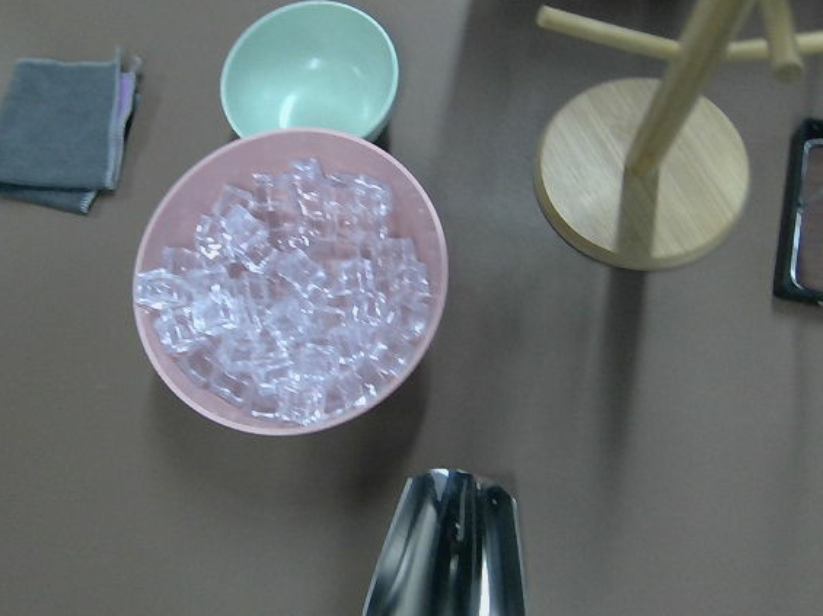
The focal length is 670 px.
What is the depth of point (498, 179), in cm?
51.7
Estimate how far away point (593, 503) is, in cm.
44.1
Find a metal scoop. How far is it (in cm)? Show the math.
Pixel: (446, 594)
Edges: (377, 561), (520, 561)
Apparent size = 520 - 377 = 143 px
Physical size: about 8.8 cm
Distance = focal length * physical size / apparent size = 670 * 8.8 / 143 = 41.2 cm
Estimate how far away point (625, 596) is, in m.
0.423
